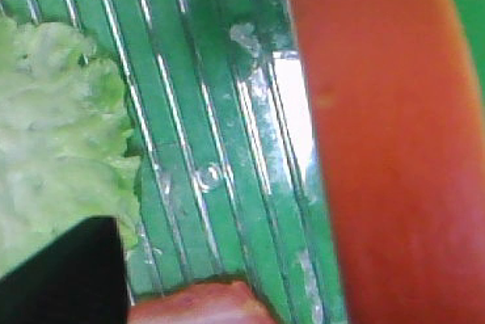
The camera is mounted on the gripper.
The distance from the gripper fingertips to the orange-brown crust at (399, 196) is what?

2.4 in

